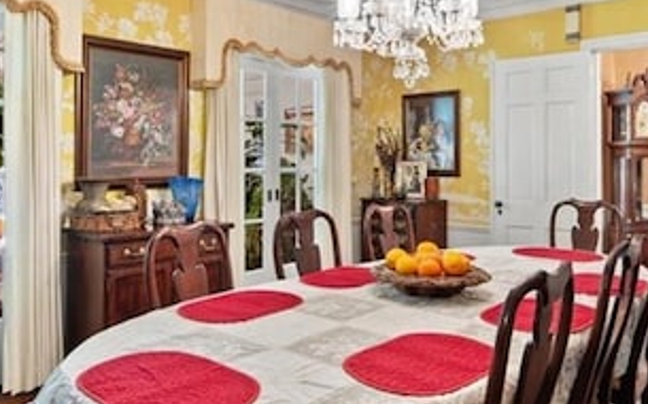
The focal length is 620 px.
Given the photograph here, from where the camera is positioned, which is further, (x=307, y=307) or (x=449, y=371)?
(x=307, y=307)

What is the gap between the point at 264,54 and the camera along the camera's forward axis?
4.60 meters

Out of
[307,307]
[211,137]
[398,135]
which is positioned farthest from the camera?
[398,135]

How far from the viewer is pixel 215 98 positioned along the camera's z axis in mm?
4279

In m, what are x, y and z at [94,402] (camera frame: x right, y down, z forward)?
(-0.50, 0.44, 1.35)

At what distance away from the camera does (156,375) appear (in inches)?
58.3

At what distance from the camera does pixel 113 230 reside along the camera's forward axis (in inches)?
138

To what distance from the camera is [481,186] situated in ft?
17.3

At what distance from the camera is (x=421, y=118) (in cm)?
559

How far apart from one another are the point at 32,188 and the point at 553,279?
289cm

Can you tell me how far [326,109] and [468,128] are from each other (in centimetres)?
124

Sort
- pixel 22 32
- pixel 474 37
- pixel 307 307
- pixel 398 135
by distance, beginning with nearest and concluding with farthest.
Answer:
1. pixel 307 307
2. pixel 474 37
3. pixel 22 32
4. pixel 398 135

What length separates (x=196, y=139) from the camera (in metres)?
4.29

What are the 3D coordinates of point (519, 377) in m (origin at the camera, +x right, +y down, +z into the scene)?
(0.43, 0.39, 1.40)

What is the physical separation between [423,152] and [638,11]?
2.00 metres

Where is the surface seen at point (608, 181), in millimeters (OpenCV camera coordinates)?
(2838, -209, 6224)

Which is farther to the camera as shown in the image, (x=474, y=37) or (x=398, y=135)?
(x=398, y=135)

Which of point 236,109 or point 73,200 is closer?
point 73,200

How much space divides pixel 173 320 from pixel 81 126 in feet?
6.93

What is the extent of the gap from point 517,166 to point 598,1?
136 cm

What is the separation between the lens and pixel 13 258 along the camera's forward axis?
3.34 meters

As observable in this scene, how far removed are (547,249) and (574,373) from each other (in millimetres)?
1578

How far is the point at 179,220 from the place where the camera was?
12.7ft
